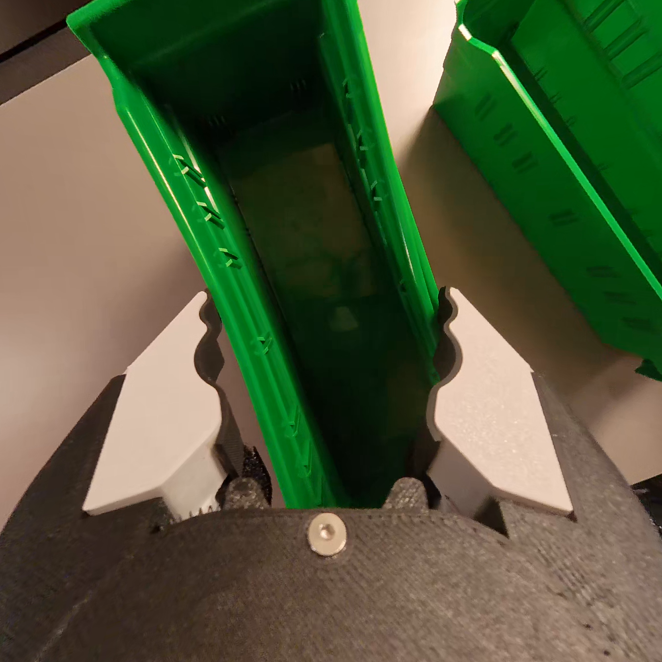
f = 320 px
Prompt: Looking at this photo, what's the depth of pixel x=229, y=223?
Response: 0.165m

Prompt: What depth does the camera see pixel x=191, y=448 at?
Response: 0.068m

Prompt: Distance, pixel x=229, y=223 to pixel x=502, y=7?
Response: 0.231m

Prompt: Where along the depth axis is pixel x=233, y=438, counting from the camera?
Response: 0.077m

Prompt: From the camera, how far is pixel x=545, y=171?
Response: 0.204m

Prompt: Find the distance between pixel x=502, y=7 and the camera.
Response: 0.203m

Prompt: Estimate depth: pixel x=655, y=209.
Response: 0.257m

